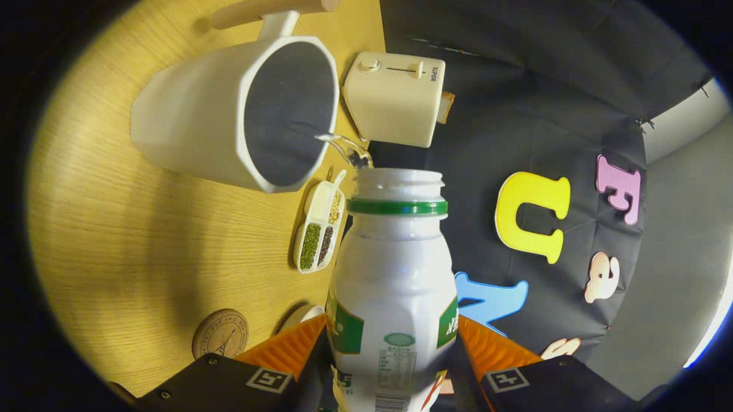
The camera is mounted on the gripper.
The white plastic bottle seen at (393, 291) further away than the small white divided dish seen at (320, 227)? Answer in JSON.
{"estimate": false}

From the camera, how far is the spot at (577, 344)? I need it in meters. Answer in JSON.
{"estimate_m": 0.545}

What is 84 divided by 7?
12

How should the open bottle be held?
Upright, with a gentle grip.

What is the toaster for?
It is used to brown slices of bread with heat.

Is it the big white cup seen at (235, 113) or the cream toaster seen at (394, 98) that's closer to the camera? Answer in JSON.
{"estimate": "big white cup"}

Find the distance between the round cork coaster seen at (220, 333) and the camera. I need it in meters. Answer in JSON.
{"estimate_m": 0.182}

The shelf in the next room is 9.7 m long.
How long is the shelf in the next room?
9.7 m

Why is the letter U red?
It isn't red; the U is yellow.

